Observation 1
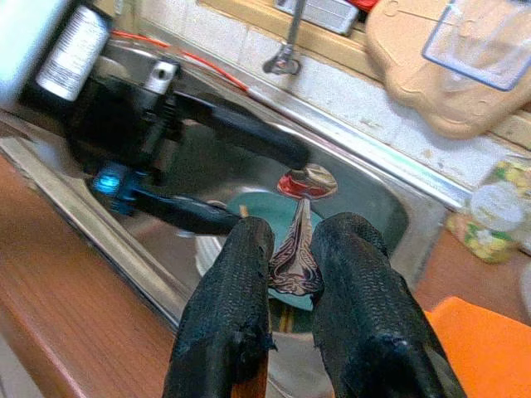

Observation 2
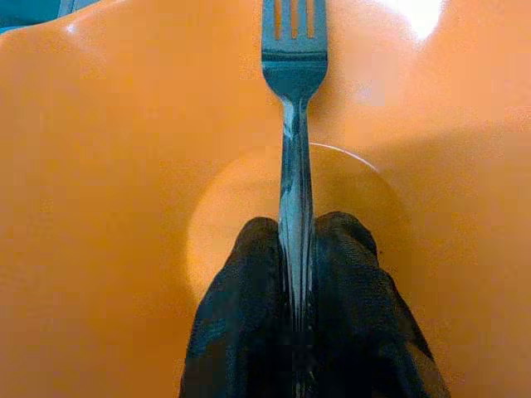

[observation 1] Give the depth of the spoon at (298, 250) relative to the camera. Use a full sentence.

Along the camera's viewing axis, the spoon at (298, 250) is 10.4 centimetres out.

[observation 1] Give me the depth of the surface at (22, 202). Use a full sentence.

The range from the camera to the surface at (22, 202) is 30.2 centimetres.

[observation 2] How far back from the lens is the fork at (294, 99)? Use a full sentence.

Seen from the camera, the fork at (294, 99) lies at a depth of 10.9 centimetres.

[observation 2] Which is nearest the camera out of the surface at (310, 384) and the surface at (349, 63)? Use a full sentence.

In the comparison between the surface at (310, 384) and the surface at (349, 63), the closer to the camera is the surface at (310, 384).

